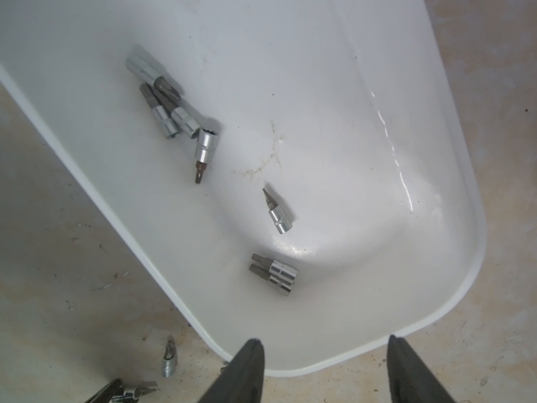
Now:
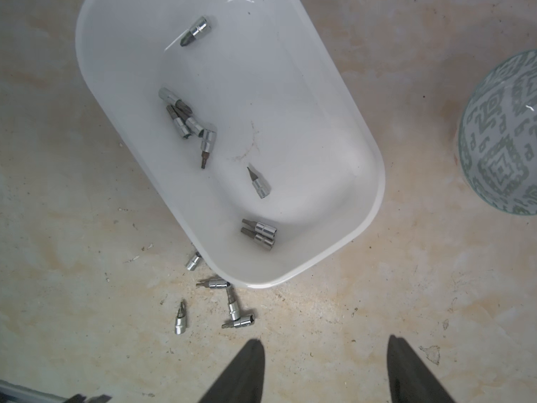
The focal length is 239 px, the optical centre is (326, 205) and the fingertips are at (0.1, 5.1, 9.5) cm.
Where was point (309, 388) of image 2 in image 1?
out of view
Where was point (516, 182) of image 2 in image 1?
out of view
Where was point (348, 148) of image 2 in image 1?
[413, 177]
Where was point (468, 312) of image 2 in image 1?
[512, 371]
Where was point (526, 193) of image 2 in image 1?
out of view
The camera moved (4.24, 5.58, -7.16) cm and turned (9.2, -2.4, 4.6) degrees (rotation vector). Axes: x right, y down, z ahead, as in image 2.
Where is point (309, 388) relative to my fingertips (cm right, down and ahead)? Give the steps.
Same point in image 1: out of view, so can't triangulate
Depth ≈ 28.5 cm
Right of the camera ≈ -2.0 cm
Down from the camera ≈ 20.3 cm
Offset = (right, down, depth) − fingertips = (-2.0, 20.3, 28.5) − (0.1, 5.1, 9.5) = (-2.1, 15.2, 19.0) cm
Between the fingers? no
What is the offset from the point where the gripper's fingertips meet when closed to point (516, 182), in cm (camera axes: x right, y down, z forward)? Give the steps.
Same point in image 1: out of view, so can't triangulate
Depth ≈ 22.7 cm
Right of the camera ≈ 18.1 cm
Down from the camera ≈ -2.0 cm
Offset = (right, down, depth) − fingertips = (18.1, -2.0, 22.7) − (0.1, 5.1, 9.5) = (18.0, -7.1, 13.2) cm
Between the fingers? no
